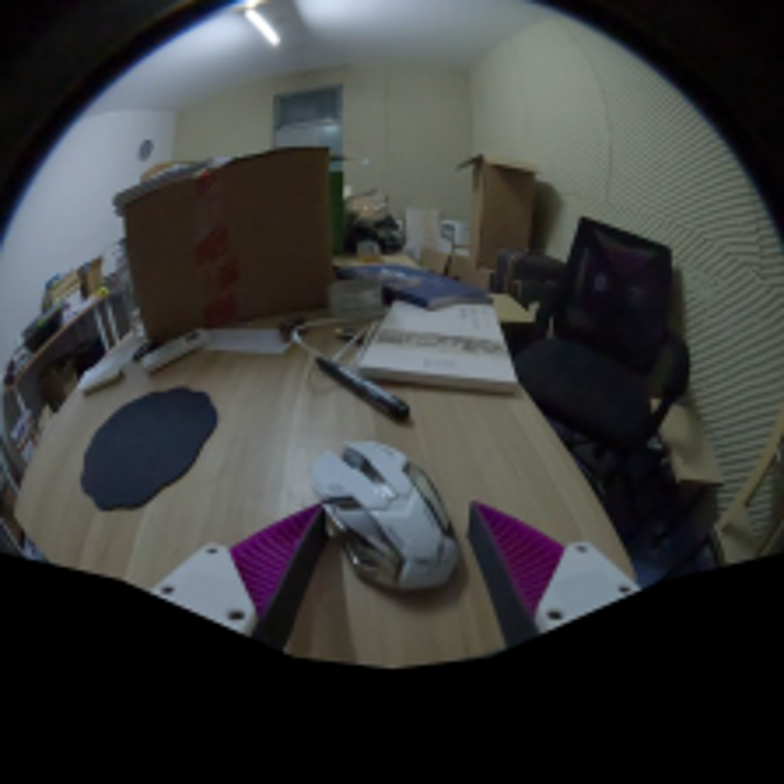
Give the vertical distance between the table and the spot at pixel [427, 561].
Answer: 0.035 meters
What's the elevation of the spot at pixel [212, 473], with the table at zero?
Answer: 0.000 meters
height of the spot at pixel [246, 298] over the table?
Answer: 0.043 meters
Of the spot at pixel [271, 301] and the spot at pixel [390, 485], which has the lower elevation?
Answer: The spot at pixel [271, 301]
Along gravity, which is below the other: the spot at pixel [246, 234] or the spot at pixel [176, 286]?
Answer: The spot at pixel [176, 286]
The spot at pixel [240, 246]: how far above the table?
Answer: 0.142 meters
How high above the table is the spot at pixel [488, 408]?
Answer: 0.000 meters
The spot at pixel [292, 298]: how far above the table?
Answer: 0.026 meters
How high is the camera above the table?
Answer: 0.189 meters
